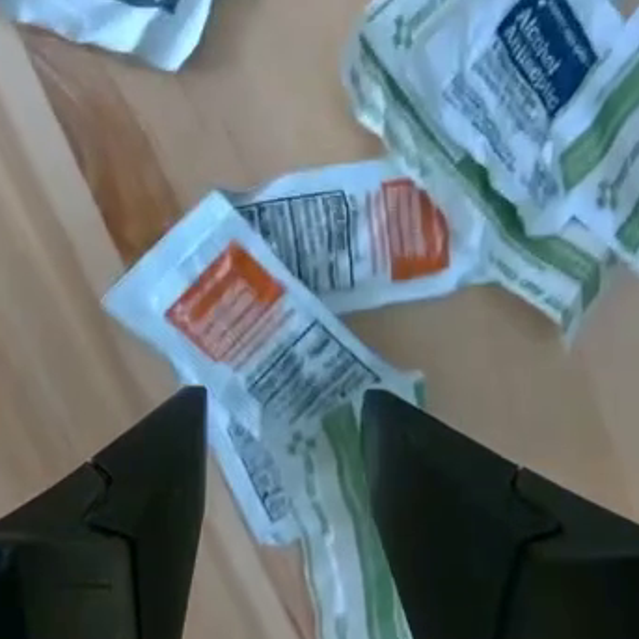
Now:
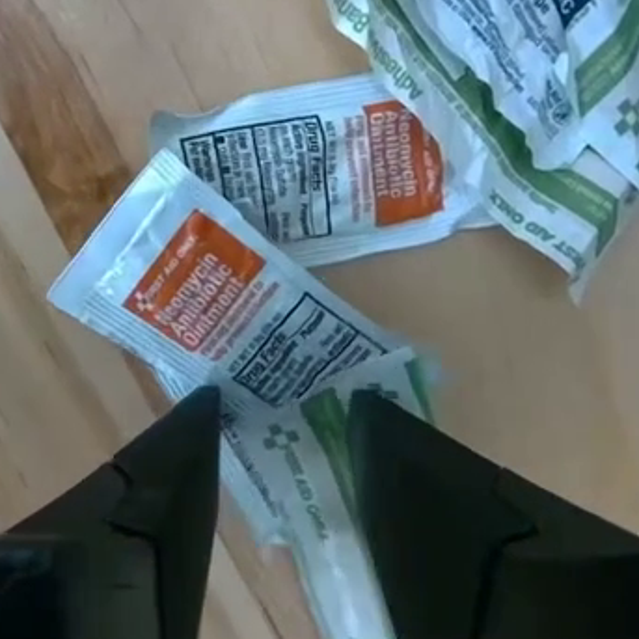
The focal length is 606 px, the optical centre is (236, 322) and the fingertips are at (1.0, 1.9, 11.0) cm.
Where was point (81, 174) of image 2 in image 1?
[149, 231]
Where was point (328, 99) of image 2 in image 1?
[352, 177]
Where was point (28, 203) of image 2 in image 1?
[106, 251]
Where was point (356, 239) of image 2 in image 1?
[375, 291]
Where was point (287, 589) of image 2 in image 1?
[295, 582]
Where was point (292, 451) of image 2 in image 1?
[309, 456]
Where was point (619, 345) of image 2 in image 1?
[606, 388]
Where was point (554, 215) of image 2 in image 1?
[544, 273]
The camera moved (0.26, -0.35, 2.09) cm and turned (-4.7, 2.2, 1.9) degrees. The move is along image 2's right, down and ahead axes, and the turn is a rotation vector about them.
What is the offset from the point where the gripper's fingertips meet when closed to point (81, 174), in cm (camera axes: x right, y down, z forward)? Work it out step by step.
Same point in image 1: (149, 231)
Lens distortion: small
Without the rotation = (149, 231) rotated by (4.7, -2.2, -1.9) degrees = (120, 182)
Parallax in x = 120 − 81 = 39 px
Pixels from centre = 120 − 236 = -116 px
Depth = (focal length × move right − pixels from centre × move ahead) / parallax = (606 × 0.26 − (-116) × 2.09) / 39 = (157.56 − (-242.44)) / 39 = 400 / 39 = 10.3 cm
Right of the camera = (x − centre x) × depth / focal length = (81 − 236) × 10.3 / 606 = -2.6 cm
Down from the camera = (y − centre y) × depth / focal length = (174 − 322) × 10.3 / 606 = -2.5 cm
From the fingertips = (right, down, depth) − fingertips = (-2.6, -2.5, 10.3) − (1.0, 1.9, 11.0) = (-3.6, -4.4, -0.7) cm
Would closing now pinch that exact spot? no
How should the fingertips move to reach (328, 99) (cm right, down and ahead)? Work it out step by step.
Same point in image 1: (352, 177)
Lens distortion: small
Without the rotation = (352, 177) rotated by (4.7, -2.2, -1.9) degrees = (325, 121)
Parallax in y = 121 − 99 = 22 px
Pixels from centre = 121 − 322 = -201 px
Depth = (focal length × move down − pixels from centre × move ahead) / parallax = (606 × (-0.35) − (-201) × 2.09) / 22 = (-212.1 − (-420.09)) / 22 = 207.99 / 22 = 9.5 cm
Right of the camera = (x − centre x) × depth / focal length = (328 − 236) × 9.5 / 606 = 1.4 cm
Down from the camera = (y − centre y) × depth / focal length = (99 − 322) × 9.5 / 606 = -3.5 cm
From the fingertips = (right, down, depth) − fingertips = (1.4, -3.5, 9.5) − (1.0, 1.9, 11.0) = (0.4, -5.4, -1.5) cm
Would closing now pinch that exact spot? no
